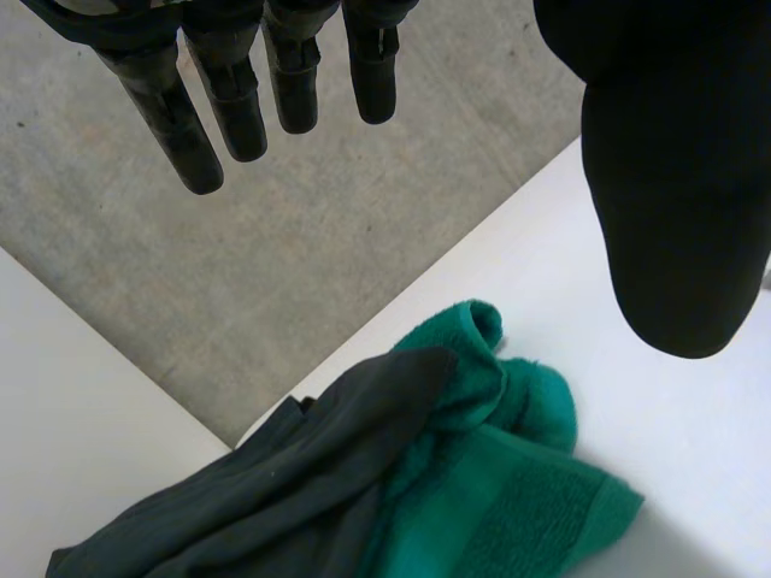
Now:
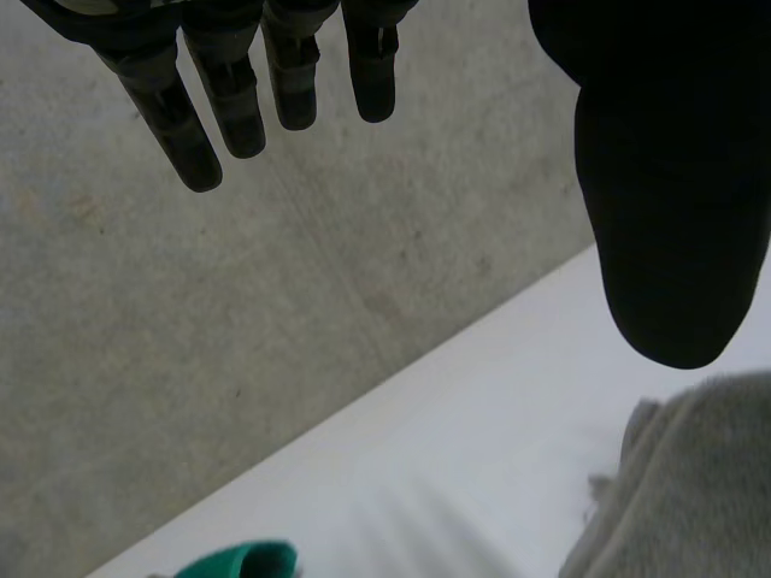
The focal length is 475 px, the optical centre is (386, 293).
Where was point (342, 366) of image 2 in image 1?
[465, 186]
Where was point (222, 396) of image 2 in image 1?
[354, 233]
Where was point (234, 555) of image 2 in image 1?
[457, 309]
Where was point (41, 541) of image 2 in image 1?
[227, 382]
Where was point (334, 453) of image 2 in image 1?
[485, 258]
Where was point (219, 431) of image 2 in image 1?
[358, 267]
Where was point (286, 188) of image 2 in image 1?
out of view
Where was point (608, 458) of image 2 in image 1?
out of view
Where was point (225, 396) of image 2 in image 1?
[357, 233]
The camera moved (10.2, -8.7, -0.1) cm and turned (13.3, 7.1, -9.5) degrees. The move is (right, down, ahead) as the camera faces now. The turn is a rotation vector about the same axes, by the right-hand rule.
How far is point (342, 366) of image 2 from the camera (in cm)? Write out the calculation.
Same point in image 1: (465, 186)
Lens distortion: small
With the camera's turn undone = (465, 186) rotated by (-13.3, -7.1, 9.5) degrees = (411, 307)
Disparity in x = 411 - 342 = 69 px
Pixels from centre = 411 - 386 = 25 px
Depth = (focal length * move right - pixels from centre * move ahead) / disparity = (475 * 10.2 - 25 * (-0.1)) / 69 = (4845 - (-2.5)) / 69 = 4847.5 / 69 = 70.3 cm
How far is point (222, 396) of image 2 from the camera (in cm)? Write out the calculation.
Same point in image 1: (354, 233)
Lens distortion: small
With the camera's turn undone = (354, 233) rotated by (-13.3, -7.1, 9.5) degrees = (296, 334)
Disparity in x = 296 - 222 = 74 px
Pixels from centre = 296 - 386 = -90 px
Depth = (focal length * move right - pixels from centre * move ahead) / disparity = (475 * 10.2 - (-90) * (-0.1)) / 74 = (4845 - 9) / 74 = 4836 / 74 = 65.4 cm
